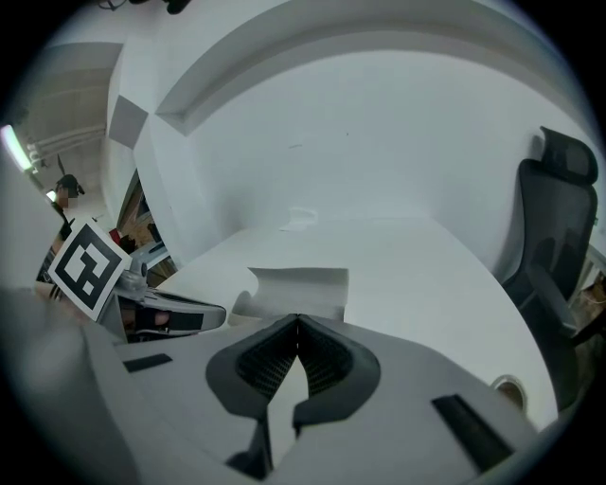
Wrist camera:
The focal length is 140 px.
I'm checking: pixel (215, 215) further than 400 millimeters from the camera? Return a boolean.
true
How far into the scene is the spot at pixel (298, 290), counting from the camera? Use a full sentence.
The distance between the lens and the spot at pixel (298, 290) is 216 millimeters.
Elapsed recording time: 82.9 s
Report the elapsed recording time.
82.9 s
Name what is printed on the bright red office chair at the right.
The office chair at the right is black rather than red, and no print can be made out on it.
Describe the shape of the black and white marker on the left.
The marker is a flat square, seen tilted at an angle.
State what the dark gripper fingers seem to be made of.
Flexible rubber or plastic
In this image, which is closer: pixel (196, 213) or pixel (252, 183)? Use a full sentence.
From the camera's viewpoint, the closer of pixel (196, 213) and pixel (252, 183) is pixel (252, 183).
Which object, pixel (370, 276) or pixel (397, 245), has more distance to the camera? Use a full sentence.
Checking pixel (370, 276) against pixel (397, 245), the farther from the camera turns out to be pixel (397, 245).
